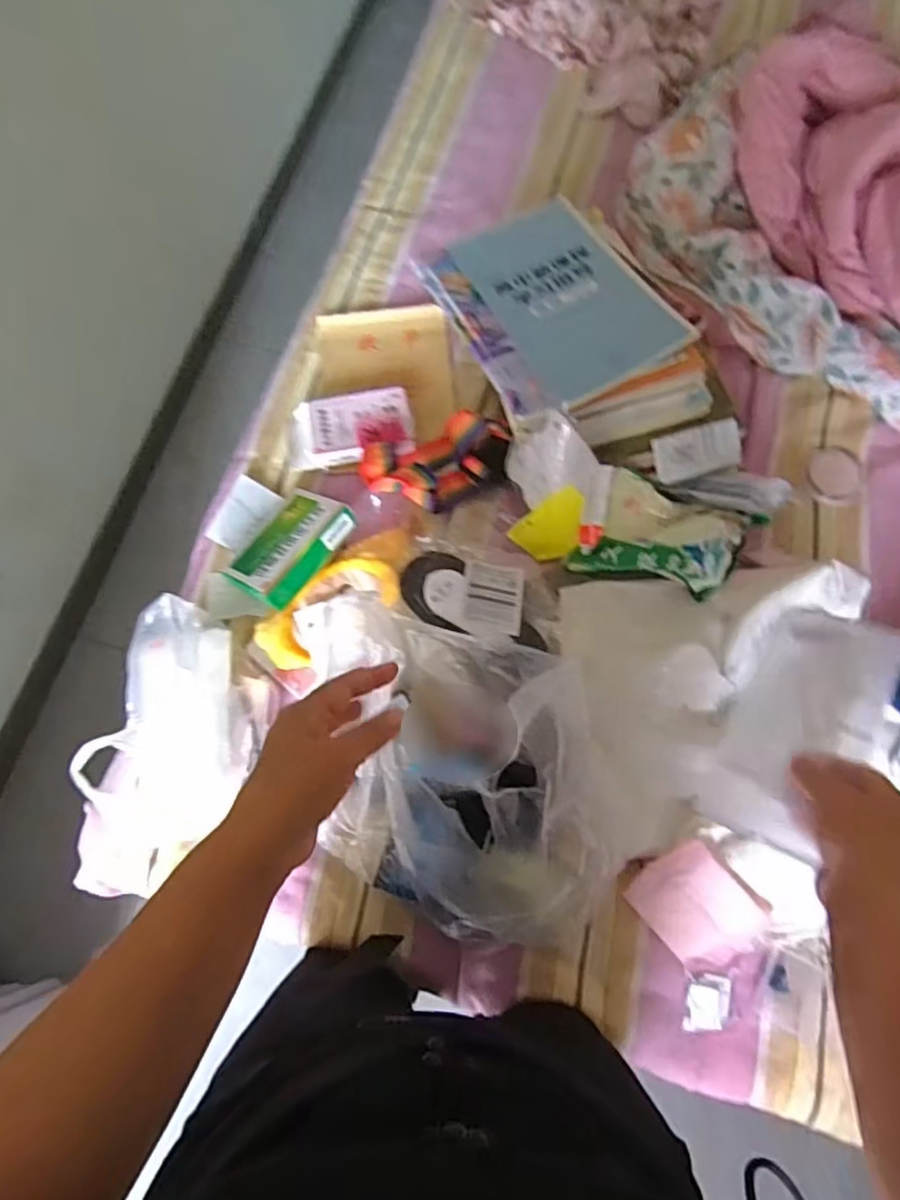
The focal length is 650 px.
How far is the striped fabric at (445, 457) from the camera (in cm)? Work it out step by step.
Endpoints: (365, 486), (510, 435)
Real size ~ 20.4 cm
Apparent size = sqrt((510 - 365)**2 + (486 - 435)**2) = 154 px
Distance = focal length * real size / apparent size = 650 * 20.4 / 154 = 86.1 cm
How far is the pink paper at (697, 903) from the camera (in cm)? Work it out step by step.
Endpoints: (652, 861), (739, 956)
Real size ~ 13.4 cm
Apparent size = sqrt((739 - 652)**2 + (956 - 861)**2) = 129 px
Distance = focal length * real size / apparent size = 650 * 13.4 / 129 = 67.5 cm
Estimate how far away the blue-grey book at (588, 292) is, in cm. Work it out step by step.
Endpoints: (522, 214), (630, 378)
Real size ~ 23.7 cm
Apparent size = sqrt((630 - 522)**2 + (378 - 214)**2) = 196 px
Distance = focal length * real size / apparent size = 650 * 23.7 / 196 = 78.6 cm
